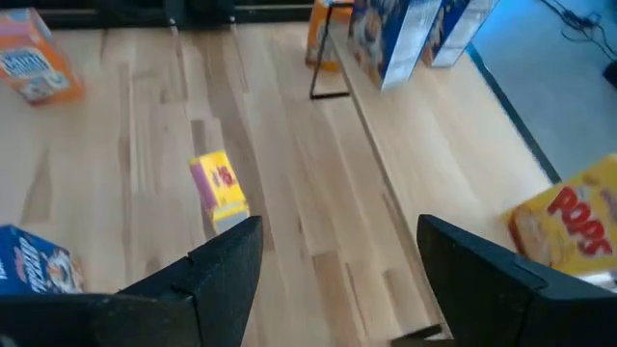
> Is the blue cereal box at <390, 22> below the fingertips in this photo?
no
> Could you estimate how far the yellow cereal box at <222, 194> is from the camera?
31.3 centimetres
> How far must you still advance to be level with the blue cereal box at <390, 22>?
21.1 centimetres
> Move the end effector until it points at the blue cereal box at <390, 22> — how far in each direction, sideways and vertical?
5.7 centimetres right, 8.4 centimetres up
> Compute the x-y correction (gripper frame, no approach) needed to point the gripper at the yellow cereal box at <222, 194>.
10.4 centimetres left, 7.3 centimetres down
